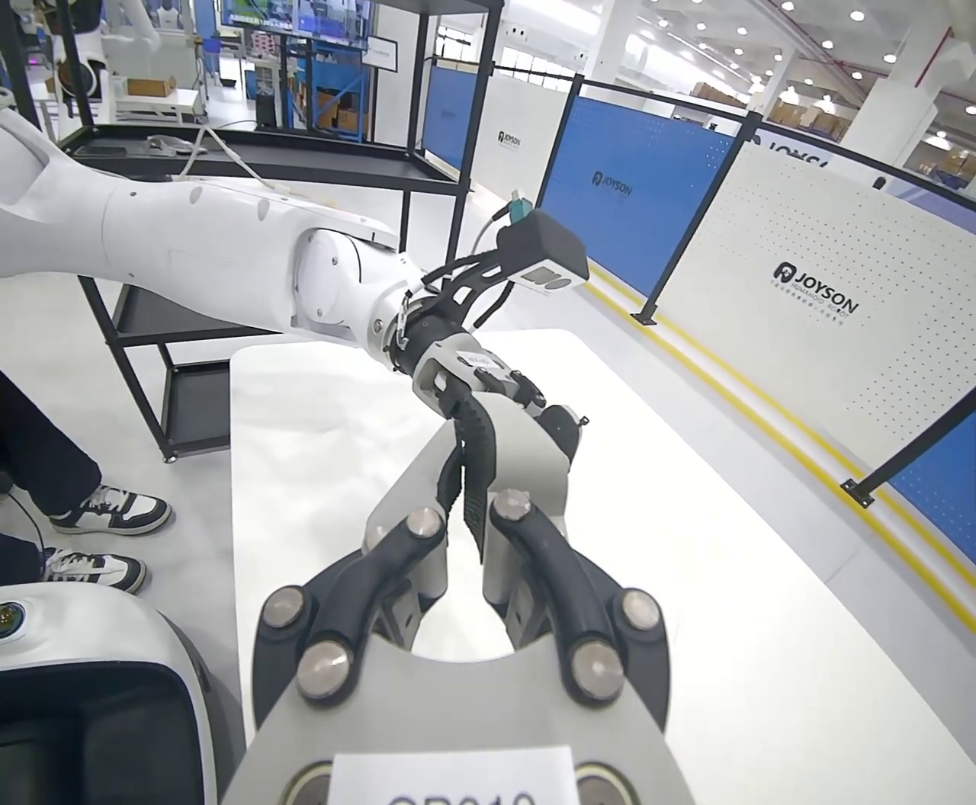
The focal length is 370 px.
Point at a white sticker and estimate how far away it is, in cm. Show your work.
Position in the image: (506, 775)
Opposite edges: (332, 775), (574, 775)
Span in pixels = 574 - 332 = 242 px
Physical span ≈ 3.5 cm
Distance = focal length · physical span / span in pixels = 370 · 3.5 / 242 = 5.4 cm
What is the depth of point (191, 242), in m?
0.267
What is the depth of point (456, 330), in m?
0.281
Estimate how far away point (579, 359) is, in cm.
62.6
